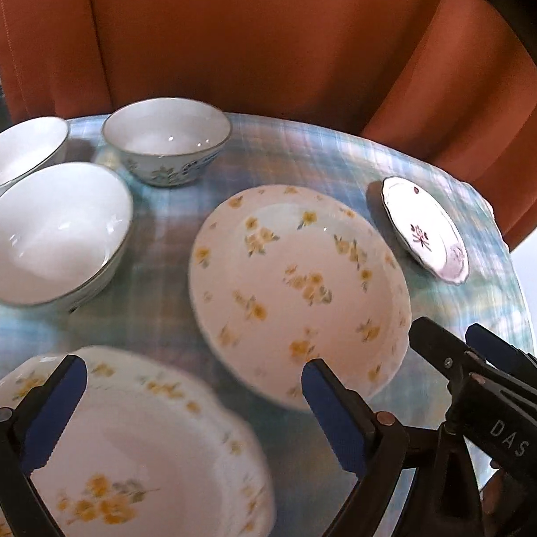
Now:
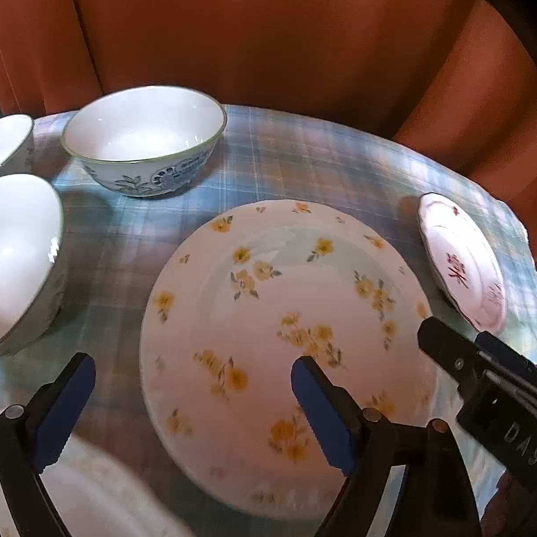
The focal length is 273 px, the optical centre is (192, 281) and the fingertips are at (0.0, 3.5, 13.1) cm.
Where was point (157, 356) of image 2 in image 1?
[205, 290]
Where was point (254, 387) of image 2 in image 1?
[271, 317]
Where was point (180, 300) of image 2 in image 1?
[213, 253]
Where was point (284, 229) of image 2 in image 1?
[280, 205]
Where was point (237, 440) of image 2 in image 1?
[268, 351]
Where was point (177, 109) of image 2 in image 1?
[190, 116]
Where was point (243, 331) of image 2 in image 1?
[258, 278]
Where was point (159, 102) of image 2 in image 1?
[174, 111]
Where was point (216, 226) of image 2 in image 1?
[232, 203]
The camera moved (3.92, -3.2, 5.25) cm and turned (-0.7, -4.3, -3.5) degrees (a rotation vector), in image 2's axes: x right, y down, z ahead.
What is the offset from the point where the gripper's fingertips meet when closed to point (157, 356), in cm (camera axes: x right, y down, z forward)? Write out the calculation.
Match in image 1: (205, 290)
Lens distortion: small
With the camera's turn undone = (205, 290) rotated by (0.7, 4.3, 3.5) degrees = (225, 288)
Disparity in x = 225 - 157 = 68 px
Pixels from centre = 225 - 192 = 33 px
Depth = (focal length × move right - pixels from centre × move ahead) / disparity = (273 × 3.92 - 33 × 5.25) / 68 = (1070.16 - 173.25) / 68 = 896.91 / 68 = 13.2 cm
Right of the camera = (x - centre x) × depth / focal length = (157 - 192) × 13.2 / 273 = -1.7 cm
Down from the camera = (y - centre y) × depth / focal length = (356 - 281) × 13.2 / 273 = 3.6 cm
From the fingertips = (right, down, depth) - fingertips = (-1.7, 3.6, 13.2) - (0.0, 3.5, 13.1) = (-1.7, 0.1, 0.1) cm
Between the fingers? yes
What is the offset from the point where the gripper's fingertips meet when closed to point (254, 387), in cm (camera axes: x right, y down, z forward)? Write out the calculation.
Match in image 1: (271, 317)
Lens distortion: too large to triangulate
Estimated depth ≈ 14.8 cm
Right of the camera ≈ 3.6 cm
Down from the camera ≈ 6.2 cm
From the fingertips = (right, down, depth) - fingertips = (3.6, 6.2, 14.8) - (0.0, 3.5, 13.1) = (3.6, 2.7, 1.7) cm
Between the fingers? no
